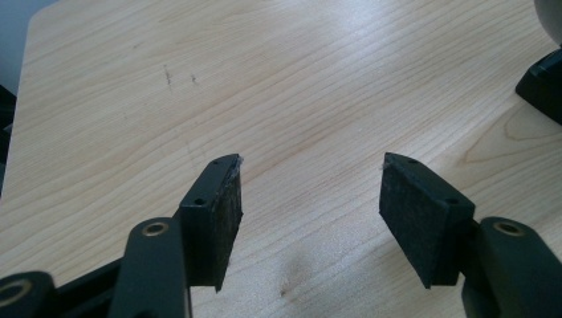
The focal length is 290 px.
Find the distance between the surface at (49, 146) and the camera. From the lens, the surface at (49, 146) is about 23.7 cm away.
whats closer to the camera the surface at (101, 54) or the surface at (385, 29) In the comparison between the surface at (101, 54) and the surface at (385, 29), the closer to the camera is the surface at (385, 29).
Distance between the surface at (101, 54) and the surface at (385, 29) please A straight line from the surface at (101, 54) to the surface at (385, 29) would be 27.8 cm long.
